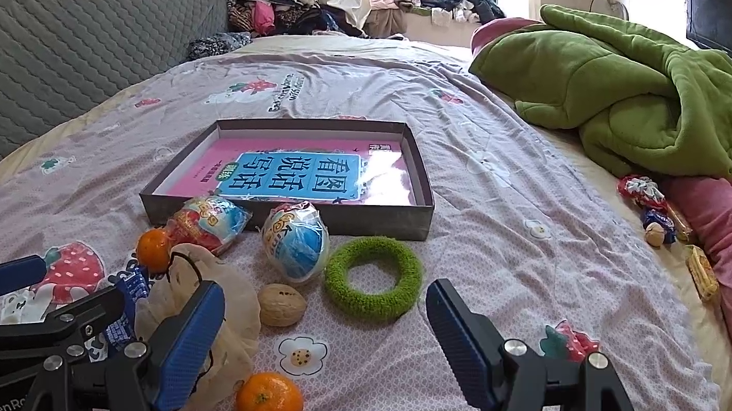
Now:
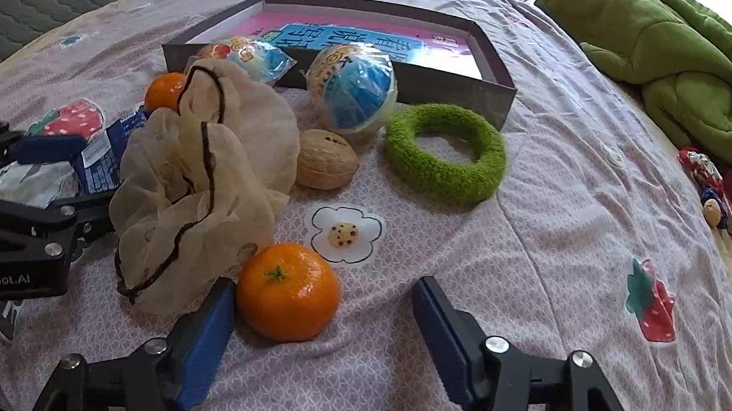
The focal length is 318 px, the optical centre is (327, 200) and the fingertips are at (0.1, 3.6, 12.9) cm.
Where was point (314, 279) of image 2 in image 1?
[285, 396]
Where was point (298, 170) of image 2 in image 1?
[262, 320]
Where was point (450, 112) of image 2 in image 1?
[376, 243]
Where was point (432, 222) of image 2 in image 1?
[365, 337]
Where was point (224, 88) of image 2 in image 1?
[199, 269]
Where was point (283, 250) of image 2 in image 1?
[262, 379]
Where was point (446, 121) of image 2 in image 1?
[374, 251]
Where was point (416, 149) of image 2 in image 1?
[346, 289]
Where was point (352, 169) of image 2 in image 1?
[302, 310]
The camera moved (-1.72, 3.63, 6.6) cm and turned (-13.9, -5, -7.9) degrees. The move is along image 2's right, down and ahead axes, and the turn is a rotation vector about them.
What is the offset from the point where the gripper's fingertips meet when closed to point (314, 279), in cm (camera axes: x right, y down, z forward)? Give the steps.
Same point in image 1: (285, 396)
Lens distortion: too large to triangulate
Estimated depth ≈ 10.5 cm
Right of the camera = (x - centre x) * depth / focal length = (314 - 327) * 10.5 / 318 = -0.4 cm
Down from the camera = (y - centre y) * depth / focal length = (279 - 200) * 10.5 / 318 = 2.6 cm
From the fingertips = (right, down, depth) - fingertips = (-0.4, 2.6, 10.5) - (0.1, 3.6, 12.9) = (-0.5, -1.0, -2.4) cm
Would the fingertips close on that exact spot? maybe
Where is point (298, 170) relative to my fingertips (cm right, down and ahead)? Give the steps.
Same point in image 1: (262, 320)
Lens distortion: too large to triangulate
Estimated depth ≈ 14.5 cm
Right of the camera = (x - centre x) * depth / focal length = (298 - 327) * 14.5 / 318 = -1.3 cm
Down from the camera = (y - centre y) * depth / focal length = (170 - 200) * 14.5 / 318 = -1.4 cm
From the fingertips = (right, down, depth) - fingertips = (-1.3, -1.4, 14.5) - (0.1, 3.6, 12.9) = (-1.4, -5.0, 1.6) cm
Would the fingertips close on that exact spot? no
